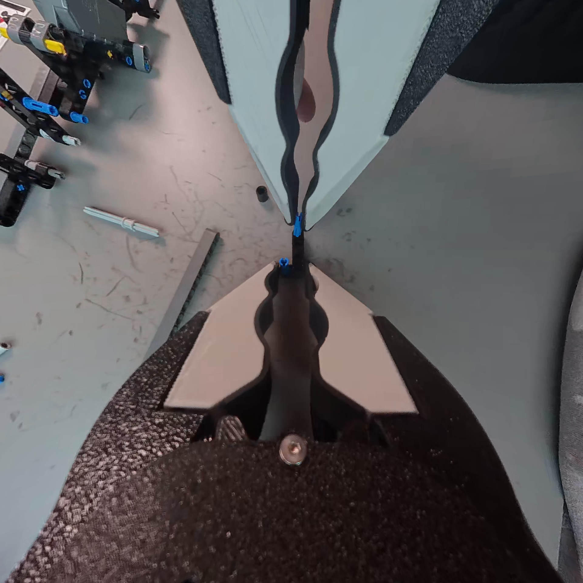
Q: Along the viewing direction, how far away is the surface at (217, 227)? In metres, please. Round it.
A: The depth is 0.16 m.
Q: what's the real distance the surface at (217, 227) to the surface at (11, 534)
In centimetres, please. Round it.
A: Roughly 20 cm in a straight line.
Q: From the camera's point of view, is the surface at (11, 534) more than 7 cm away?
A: yep
